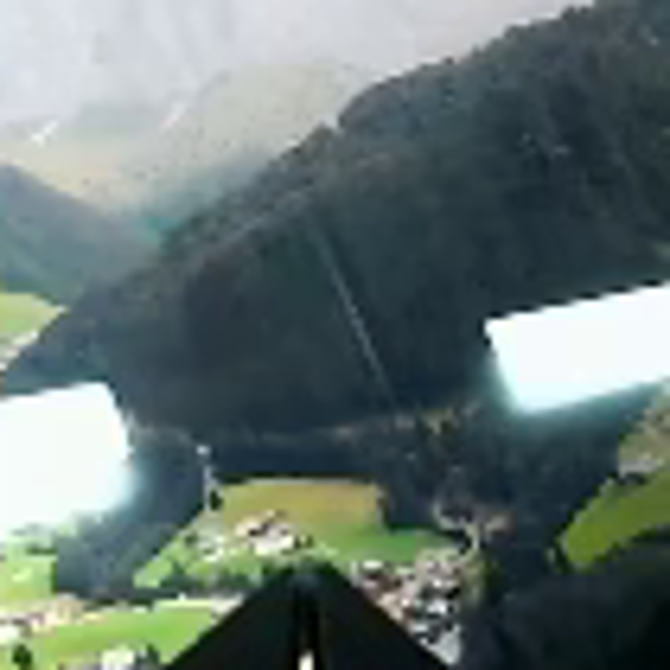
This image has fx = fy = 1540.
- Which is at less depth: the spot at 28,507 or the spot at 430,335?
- The spot at 28,507
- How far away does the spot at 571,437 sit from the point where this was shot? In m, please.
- 0.824m
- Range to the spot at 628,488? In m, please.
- 0.822m
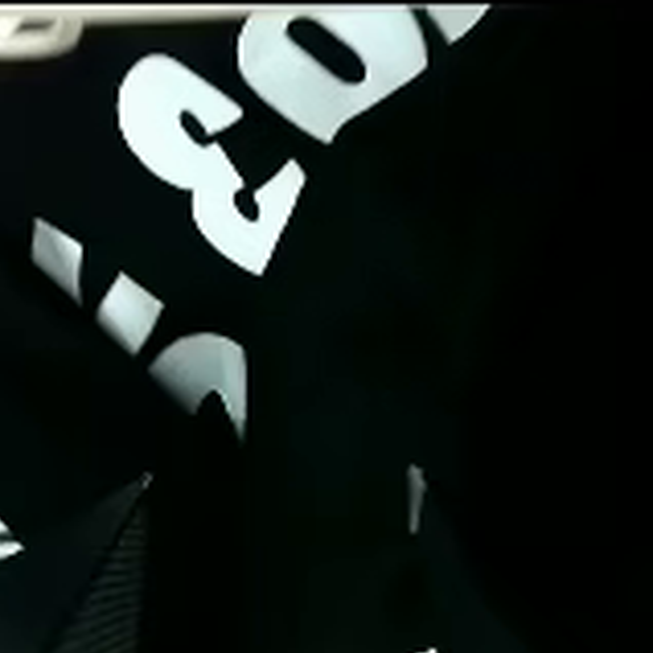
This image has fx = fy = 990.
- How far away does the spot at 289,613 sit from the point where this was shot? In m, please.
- 0.288m
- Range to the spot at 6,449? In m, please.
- 0.266m
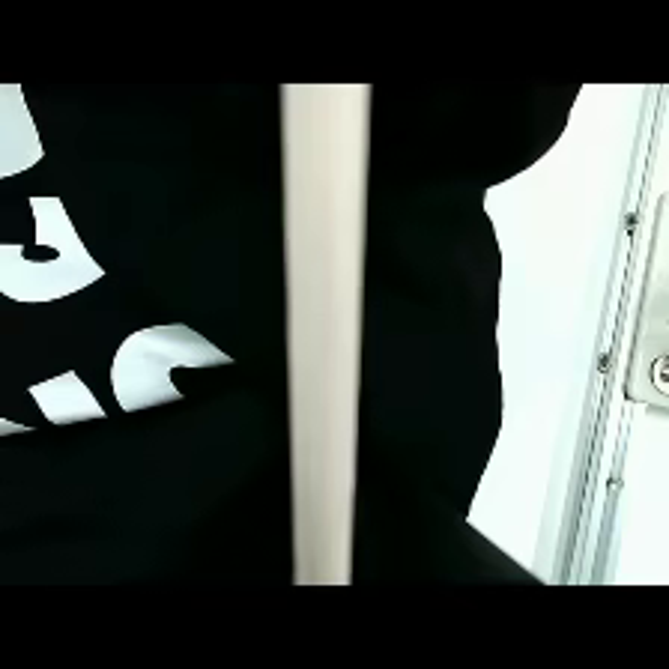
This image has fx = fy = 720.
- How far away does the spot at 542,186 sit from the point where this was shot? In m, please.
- 0.337m
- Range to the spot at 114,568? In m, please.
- 0.221m
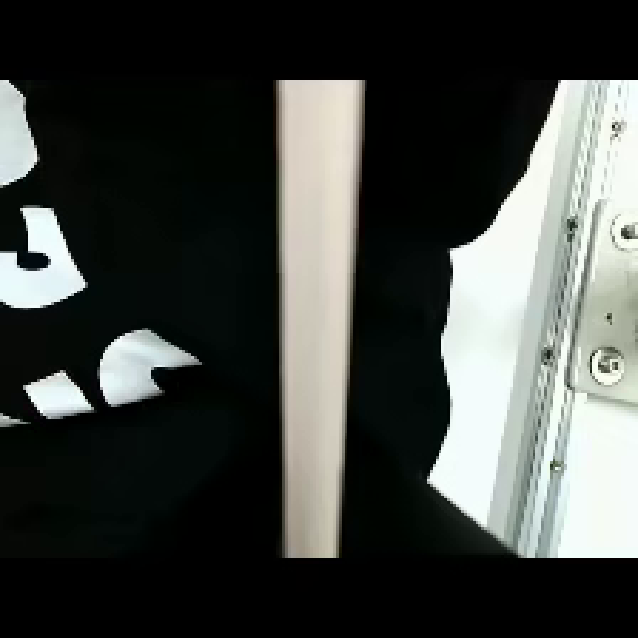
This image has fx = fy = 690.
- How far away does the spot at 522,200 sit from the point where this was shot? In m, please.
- 0.356m
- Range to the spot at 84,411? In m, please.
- 0.237m
